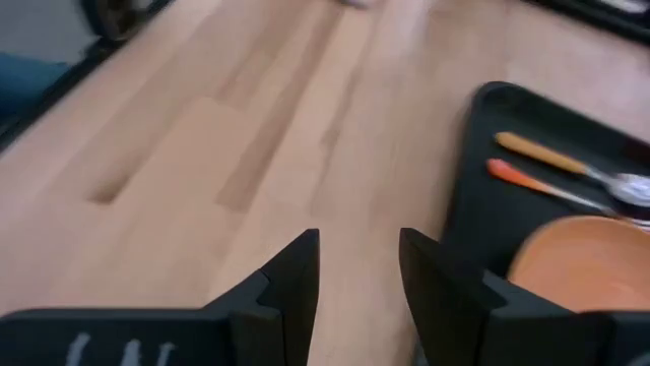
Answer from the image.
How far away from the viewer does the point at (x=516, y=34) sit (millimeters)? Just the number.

502

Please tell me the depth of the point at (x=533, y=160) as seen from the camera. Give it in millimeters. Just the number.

358

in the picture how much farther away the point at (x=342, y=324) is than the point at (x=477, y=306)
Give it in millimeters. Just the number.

168

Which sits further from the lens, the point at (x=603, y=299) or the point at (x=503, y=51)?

point at (x=503, y=51)

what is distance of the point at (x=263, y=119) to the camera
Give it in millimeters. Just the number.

310

